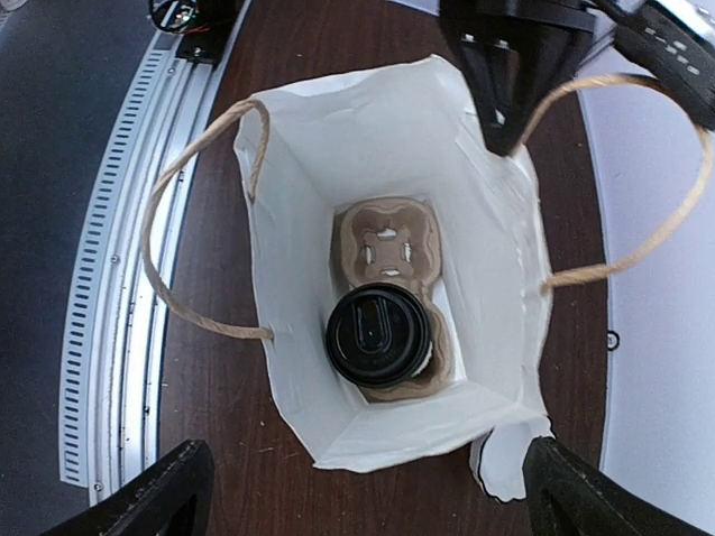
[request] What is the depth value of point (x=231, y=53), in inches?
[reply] Approximately 18.9 inches.
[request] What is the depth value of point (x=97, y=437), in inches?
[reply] Approximately 13.3 inches.
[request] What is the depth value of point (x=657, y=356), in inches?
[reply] Approximately 19.7 inches.
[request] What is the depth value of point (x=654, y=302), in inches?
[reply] Approximately 20.7 inches.
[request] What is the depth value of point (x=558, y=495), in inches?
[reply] Approximately 3.0 inches.
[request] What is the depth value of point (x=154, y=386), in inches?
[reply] Approximately 14.7 inches.
